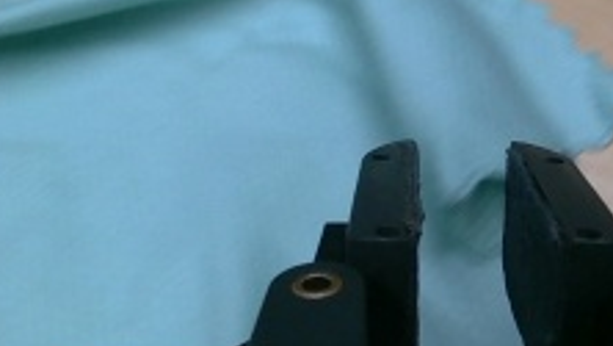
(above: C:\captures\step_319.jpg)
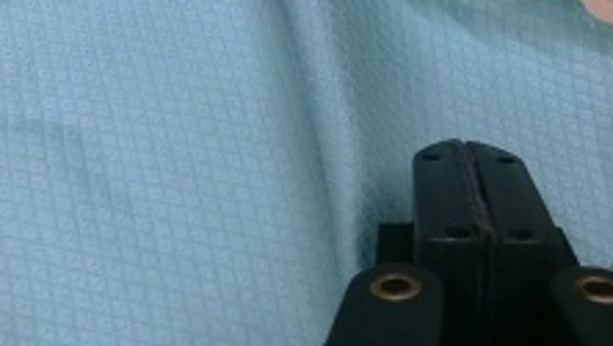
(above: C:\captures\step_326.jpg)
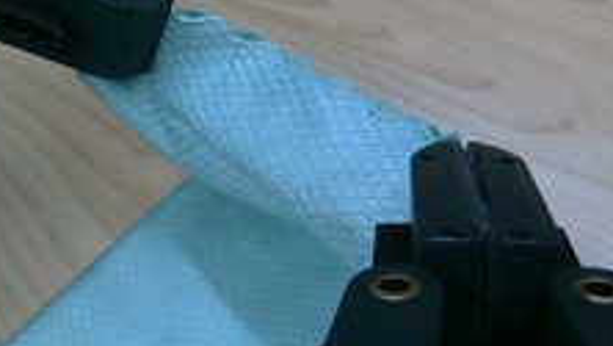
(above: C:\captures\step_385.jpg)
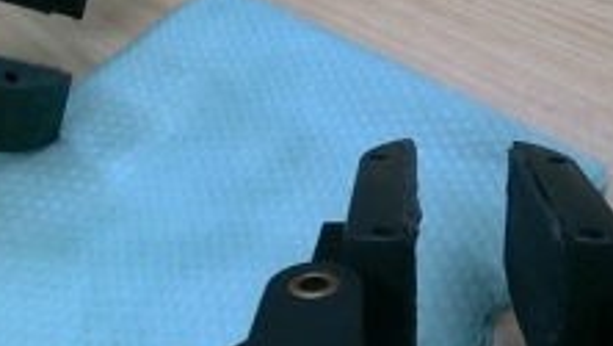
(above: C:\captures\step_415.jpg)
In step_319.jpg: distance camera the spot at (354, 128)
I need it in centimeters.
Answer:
16 cm
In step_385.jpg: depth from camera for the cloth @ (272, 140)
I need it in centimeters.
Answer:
14 cm
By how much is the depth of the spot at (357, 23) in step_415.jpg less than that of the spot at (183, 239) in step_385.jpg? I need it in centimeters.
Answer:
3 cm
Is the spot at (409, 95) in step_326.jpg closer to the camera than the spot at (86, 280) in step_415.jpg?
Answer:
yes
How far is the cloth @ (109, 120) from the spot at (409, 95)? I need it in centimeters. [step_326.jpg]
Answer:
6 cm
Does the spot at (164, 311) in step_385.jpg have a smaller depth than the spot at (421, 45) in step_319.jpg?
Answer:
no
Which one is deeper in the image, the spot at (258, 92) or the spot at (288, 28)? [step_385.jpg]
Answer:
the spot at (288, 28)
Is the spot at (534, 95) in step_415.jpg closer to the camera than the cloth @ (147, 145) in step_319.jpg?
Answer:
yes
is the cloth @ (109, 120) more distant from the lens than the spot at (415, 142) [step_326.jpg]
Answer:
yes
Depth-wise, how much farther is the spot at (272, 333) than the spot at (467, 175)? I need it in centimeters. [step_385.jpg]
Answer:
9 cm
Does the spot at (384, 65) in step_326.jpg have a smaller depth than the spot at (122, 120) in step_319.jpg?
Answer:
yes
